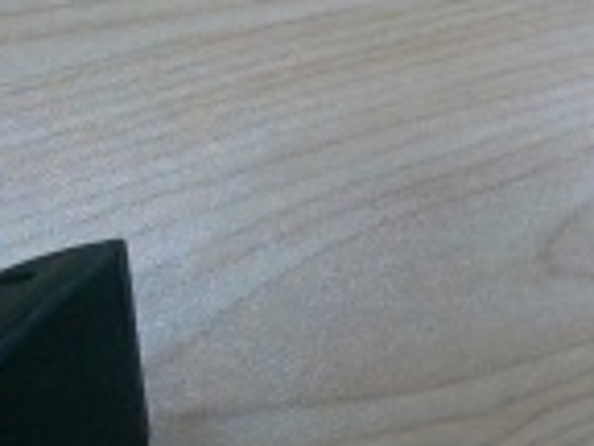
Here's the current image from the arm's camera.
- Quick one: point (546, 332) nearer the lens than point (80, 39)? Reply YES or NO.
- YES
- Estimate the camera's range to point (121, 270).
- It's about 8.9 cm away.
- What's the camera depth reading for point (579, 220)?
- That's 12.2 cm.
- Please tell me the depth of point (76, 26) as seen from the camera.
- 13.8 cm from the camera.
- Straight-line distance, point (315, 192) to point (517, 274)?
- It's about 3.0 cm.
